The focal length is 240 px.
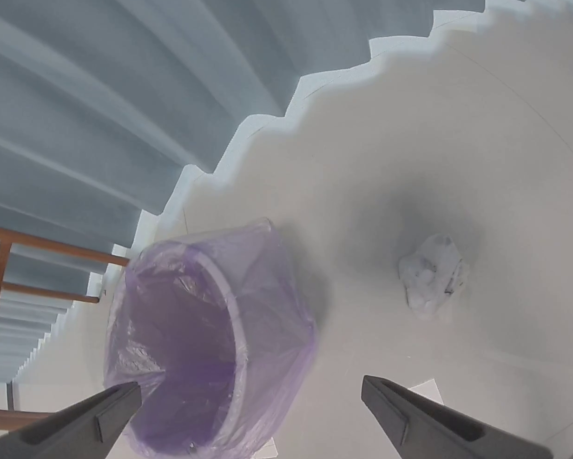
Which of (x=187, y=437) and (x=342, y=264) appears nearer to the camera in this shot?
(x=187, y=437)

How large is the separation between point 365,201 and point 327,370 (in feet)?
0.932

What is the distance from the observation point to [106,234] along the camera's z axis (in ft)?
1.846

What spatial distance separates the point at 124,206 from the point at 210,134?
34.6 cm

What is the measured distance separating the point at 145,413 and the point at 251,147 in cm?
54.6

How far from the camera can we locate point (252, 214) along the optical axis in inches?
19.60

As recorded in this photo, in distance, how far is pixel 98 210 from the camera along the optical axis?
1.782ft

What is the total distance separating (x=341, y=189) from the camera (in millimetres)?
434

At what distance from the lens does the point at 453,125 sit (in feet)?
1.222

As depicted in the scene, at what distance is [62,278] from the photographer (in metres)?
0.625

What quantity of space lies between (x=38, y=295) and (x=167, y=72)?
766mm

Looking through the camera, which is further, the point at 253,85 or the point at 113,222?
the point at 113,222

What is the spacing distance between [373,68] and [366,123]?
0.525 feet

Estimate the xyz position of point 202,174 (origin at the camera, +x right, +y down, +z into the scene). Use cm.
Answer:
(-22.0, -15.1, 61.5)

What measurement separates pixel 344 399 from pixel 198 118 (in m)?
0.598

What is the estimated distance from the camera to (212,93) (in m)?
0.491

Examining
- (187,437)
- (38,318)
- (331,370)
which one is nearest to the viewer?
(187,437)

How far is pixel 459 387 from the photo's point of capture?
248 mm

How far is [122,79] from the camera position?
32.6 centimetres

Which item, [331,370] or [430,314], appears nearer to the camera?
[430,314]

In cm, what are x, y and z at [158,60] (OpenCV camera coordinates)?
(-22.4, -32.5, 36.8)

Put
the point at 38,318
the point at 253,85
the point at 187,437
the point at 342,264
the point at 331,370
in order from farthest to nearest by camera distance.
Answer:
1. the point at 38,318
2. the point at 253,85
3. the point at 342,264
4. the point at 331,370
5. the point at 187,437

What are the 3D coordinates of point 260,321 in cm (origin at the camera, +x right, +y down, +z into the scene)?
(-2.1, 7.6, 18.9)
